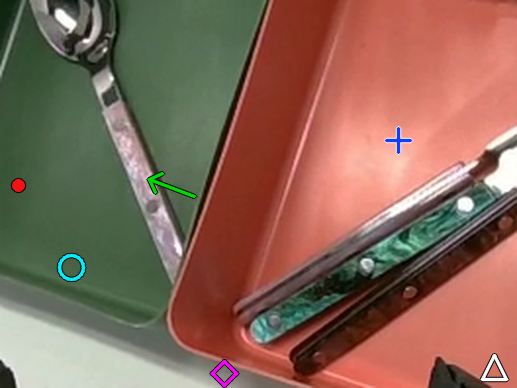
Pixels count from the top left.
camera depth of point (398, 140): 33.5 centimeters
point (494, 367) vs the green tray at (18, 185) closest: point (494, 367)
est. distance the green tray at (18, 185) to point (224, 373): 15.6 centimeters
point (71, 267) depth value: 38.4 centimeters
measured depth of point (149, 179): 36.7 centimeters
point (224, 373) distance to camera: 33.9 centimeters
